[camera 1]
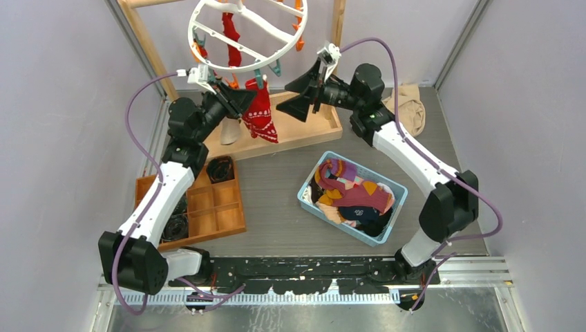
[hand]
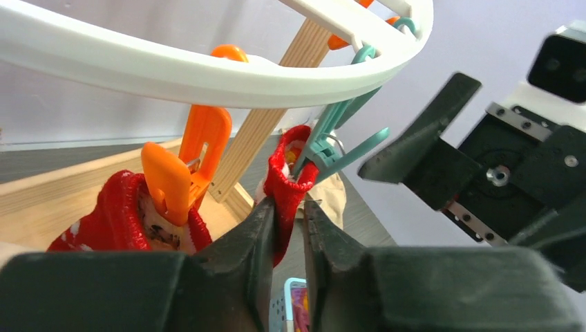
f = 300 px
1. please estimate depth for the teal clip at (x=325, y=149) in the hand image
Approximately 12.9 cm.
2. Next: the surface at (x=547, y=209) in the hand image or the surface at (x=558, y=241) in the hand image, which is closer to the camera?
Looks like the surface at (x=558, y=241) in the hand image.
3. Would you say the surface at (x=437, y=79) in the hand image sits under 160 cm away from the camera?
Yes
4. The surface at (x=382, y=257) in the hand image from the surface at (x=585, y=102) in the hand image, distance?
Roughly 25.7 cm in a straight line.
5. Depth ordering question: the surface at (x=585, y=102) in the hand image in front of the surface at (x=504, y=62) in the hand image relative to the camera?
Yes
